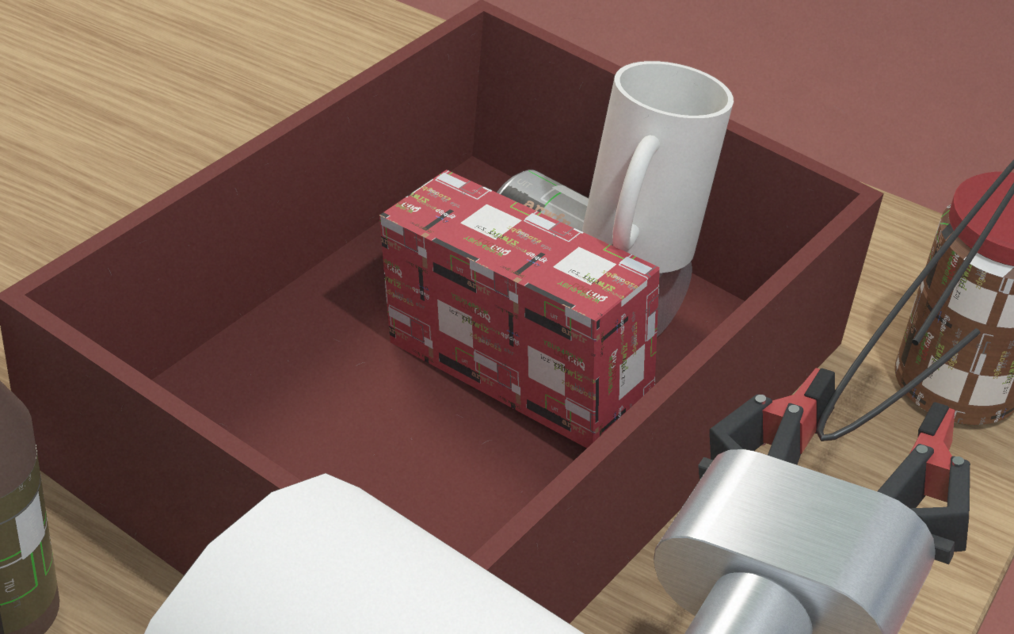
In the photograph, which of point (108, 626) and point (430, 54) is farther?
point (430, 54)

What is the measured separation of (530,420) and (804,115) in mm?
1475

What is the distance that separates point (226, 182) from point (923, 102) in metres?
1.652

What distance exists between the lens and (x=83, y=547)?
2.964 feet

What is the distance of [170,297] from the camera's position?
97.3 cm

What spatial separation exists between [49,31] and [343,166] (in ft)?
1.104

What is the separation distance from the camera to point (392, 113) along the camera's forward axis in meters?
1.073

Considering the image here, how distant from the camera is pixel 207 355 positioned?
1.015 meters

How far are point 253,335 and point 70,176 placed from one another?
7.99 inches

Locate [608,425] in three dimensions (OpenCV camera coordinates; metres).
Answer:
(0.057, 0.061, 0.957)

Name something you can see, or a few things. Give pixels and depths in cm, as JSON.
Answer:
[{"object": "box", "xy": [520, 305], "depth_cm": 93.2}]

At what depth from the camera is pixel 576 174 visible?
1128 mm

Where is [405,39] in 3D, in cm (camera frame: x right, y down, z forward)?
(-7.7, -21.1, 129.1)

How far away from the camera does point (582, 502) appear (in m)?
0.819

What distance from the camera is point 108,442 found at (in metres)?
0.872

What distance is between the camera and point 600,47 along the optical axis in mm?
2462

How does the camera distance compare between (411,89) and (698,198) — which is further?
(411,89)
